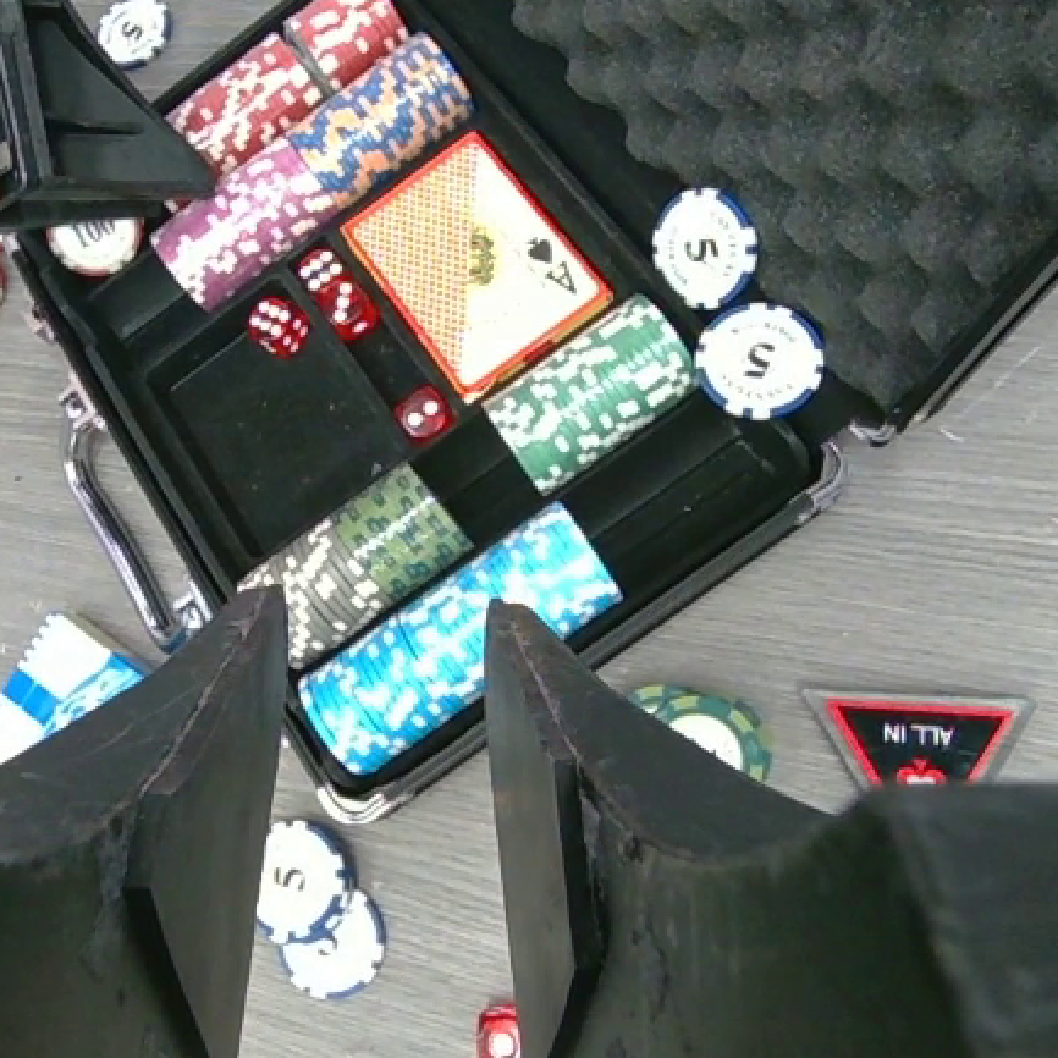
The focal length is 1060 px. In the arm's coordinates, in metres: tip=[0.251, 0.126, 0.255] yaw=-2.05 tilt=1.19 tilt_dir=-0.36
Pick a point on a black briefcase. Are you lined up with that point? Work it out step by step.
Black briefcase: pixel (922, 79)
Spot straight below the gripper: (585, 740)
Error right in the picture ≈ 0.104 m
Error up in the picture ≈ 0.144 m
Picture right, in the arm's axes = (cos(yaw), sin(yaw)) = (cos(-2.05), sin(-2.05)) = (-0.461, -0.887)
Picture up, in the arm's axes = (-sin(yaw), cos(yaw)) = (0.887, -0.461)
Move = error right * picture right + error up * picture up = 0.104 * (-0.461, -0.887) + 0.144 * (0.887, -0.461) = (0.080, -0.159) m
Goal = tip + move = (0.251, 0.126) + (0.080, -0.159) = (0.331, -0.033) m
Distance to move = sqrt(0.080^2 + (-0.159)^2) = 0.178 m
Lined up (within 0.02 m)? 0.178 >= 0.02, so no
